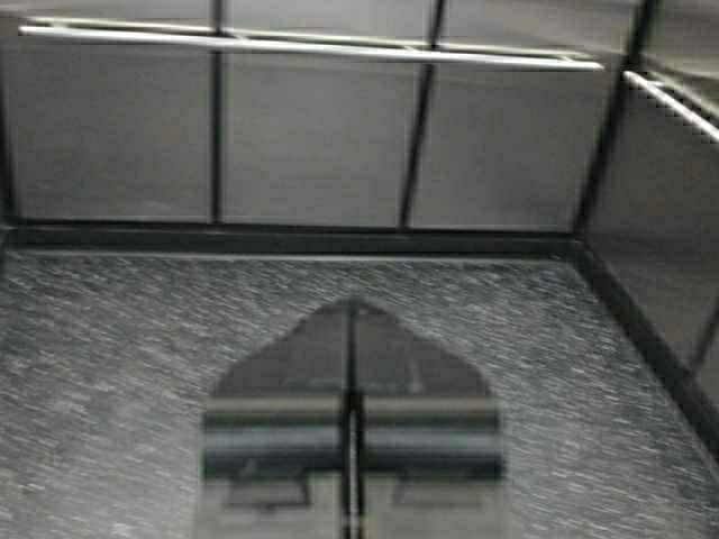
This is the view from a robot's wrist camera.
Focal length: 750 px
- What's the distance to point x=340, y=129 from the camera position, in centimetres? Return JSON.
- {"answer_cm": 159.2}
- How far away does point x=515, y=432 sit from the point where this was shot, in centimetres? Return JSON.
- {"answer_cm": 132.1}
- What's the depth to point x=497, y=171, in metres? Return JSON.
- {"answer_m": 1.696}
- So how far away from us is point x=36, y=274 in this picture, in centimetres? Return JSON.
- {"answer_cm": 159.3}
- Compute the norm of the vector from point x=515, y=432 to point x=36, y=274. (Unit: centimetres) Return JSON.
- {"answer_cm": 104.4}
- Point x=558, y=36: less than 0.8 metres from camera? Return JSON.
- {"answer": false}
